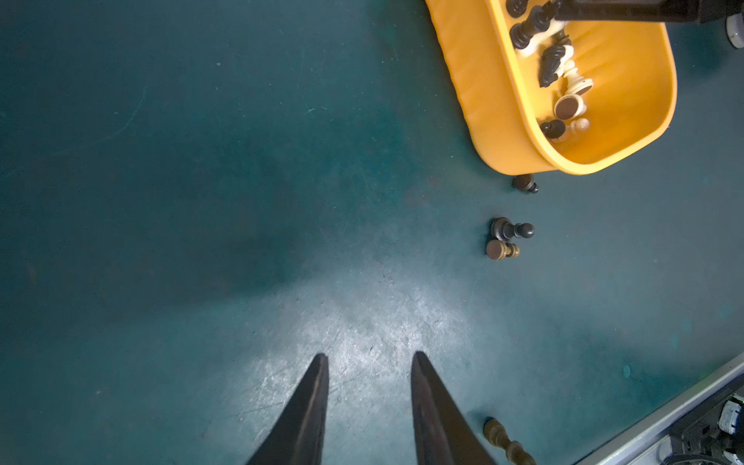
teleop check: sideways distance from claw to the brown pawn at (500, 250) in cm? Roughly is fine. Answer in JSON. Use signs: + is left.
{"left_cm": -11}

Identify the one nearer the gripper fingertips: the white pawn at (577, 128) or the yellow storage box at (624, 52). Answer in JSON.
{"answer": "white pawn"}

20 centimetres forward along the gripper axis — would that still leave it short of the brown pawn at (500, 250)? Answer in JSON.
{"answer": false}

